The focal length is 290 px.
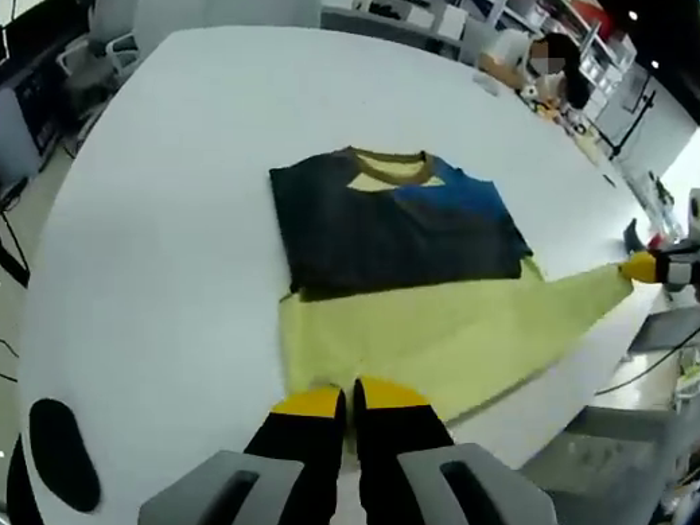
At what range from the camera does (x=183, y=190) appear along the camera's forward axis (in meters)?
0.271

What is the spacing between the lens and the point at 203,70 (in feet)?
1.397

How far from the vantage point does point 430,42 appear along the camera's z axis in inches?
81.14

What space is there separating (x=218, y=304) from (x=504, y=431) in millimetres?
303

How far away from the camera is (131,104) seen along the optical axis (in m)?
0.331

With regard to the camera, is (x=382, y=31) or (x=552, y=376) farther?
(x=382, y=31)

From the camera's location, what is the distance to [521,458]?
209 mm

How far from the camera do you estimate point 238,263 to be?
248mm

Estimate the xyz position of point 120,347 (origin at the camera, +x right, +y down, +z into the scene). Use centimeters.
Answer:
(-19.3, 7.5, 17.6)

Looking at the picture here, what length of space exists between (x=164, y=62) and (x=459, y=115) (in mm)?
705

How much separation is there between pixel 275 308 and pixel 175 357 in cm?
9.7

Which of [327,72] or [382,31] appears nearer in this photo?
[327,72]

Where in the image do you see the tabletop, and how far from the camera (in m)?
(155, 201), 0.255 m

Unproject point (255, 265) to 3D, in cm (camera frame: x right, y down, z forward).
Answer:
(-8.7, 0.3, 25.1)

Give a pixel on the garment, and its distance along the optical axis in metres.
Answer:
(404, 276), 0.281 metres

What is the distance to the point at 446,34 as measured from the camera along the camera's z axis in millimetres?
1699

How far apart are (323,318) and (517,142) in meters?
0.681

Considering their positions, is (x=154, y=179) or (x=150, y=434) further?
(x=154, y=179)

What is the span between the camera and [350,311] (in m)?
0.250
